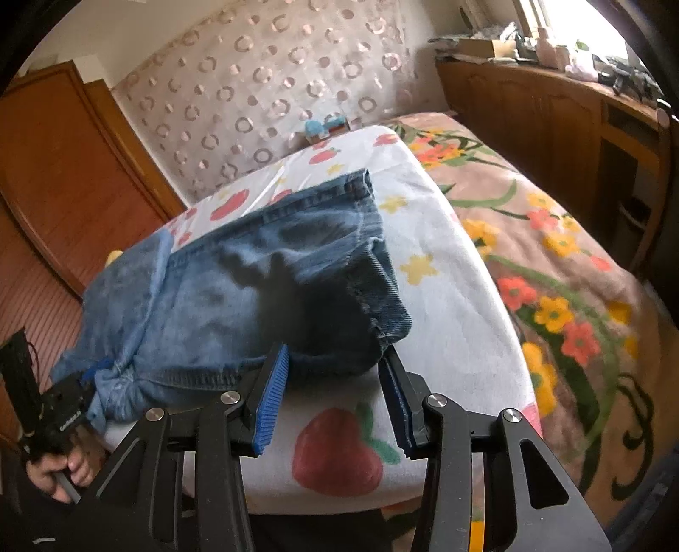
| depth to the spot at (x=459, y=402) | 10 cm |
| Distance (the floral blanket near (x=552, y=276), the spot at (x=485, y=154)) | 53 cm |
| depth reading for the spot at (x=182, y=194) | 206 cm |
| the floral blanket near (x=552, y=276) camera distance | 34 cm |
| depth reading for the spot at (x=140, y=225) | 104 cm |
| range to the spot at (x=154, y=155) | 173 cm |
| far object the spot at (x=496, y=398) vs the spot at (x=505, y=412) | the spot at (x=496, y=398) |
